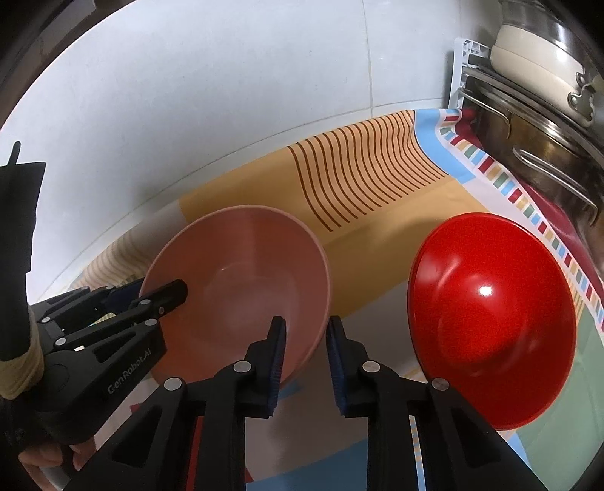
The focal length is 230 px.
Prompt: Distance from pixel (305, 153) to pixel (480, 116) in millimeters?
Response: That's roughly 248 mm.

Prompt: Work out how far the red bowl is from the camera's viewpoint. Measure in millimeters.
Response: 115 mm or so.

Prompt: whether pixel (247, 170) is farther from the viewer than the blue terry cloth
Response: I can't spot any blue terry cloth.

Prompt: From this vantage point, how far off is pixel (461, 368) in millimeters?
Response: Its depth is about 109 mm.

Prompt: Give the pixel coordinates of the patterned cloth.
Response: (378, 234)

